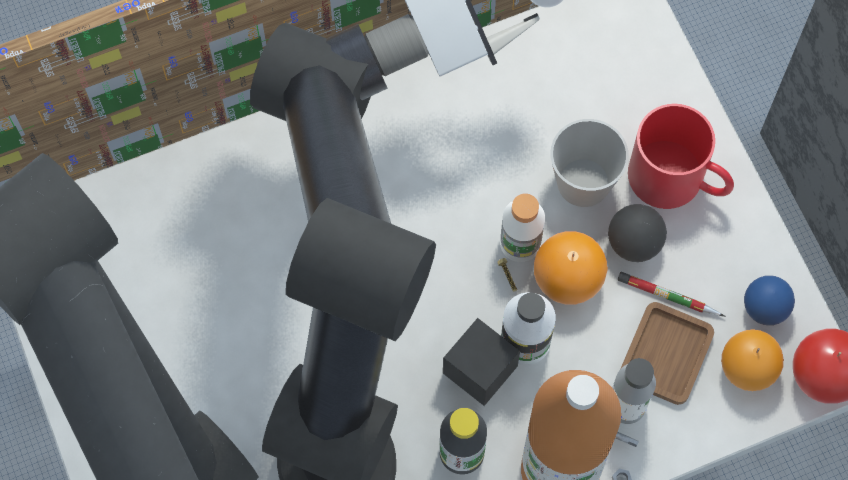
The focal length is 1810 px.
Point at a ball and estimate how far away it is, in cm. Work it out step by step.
Pixel: (637, 233)
Opposite edges: (608, 233), (666, 233)
Span in the image = 666 − 608 = 58 px
Real span ≈ 6.5 cm
Distance = focal length × real span ÷ span in the image = 1810 × 6.5 ÷ 58 = 202.8 cm
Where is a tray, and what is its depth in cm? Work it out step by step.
Pixel: (671, 349)
Opposite edges: (633, 339), (700, 367)
Span in the image = √((700 − 633)² + (367 − 339)²) = 73 px
Real span ≈ 8.0 cm
Distance = focal length × real span ÷ span in the image = 1810 × 8.0 ÷ 73 = 198.4 cm
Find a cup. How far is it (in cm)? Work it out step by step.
Pixel: (588, 160)
Opposite edges: (581, 120), (600, 200)
Span in the image = √((600 − 581)² + (200 − 120)²) = 82 px
Real span ≈ 9.4 cm
Distance = focal length × real span ÷ span in the image = 1810 × 9.4 ÷ 82 = 207.5 cm
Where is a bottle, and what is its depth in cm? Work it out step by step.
Pixel: (571, 428)
Opposite edges: (530, 420), (614, 437)
Span in the image = √((614 − 530)² + (437 − 420)²) = 86 px
Real span ≈ 8.3 cm
Distance = focal length × real span ÷ span in the image = 1810 × 8.3 ÷ 86 = 174.7 cm
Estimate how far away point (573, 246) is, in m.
2.015
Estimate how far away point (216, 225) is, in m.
2.106
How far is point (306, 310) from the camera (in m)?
2.068
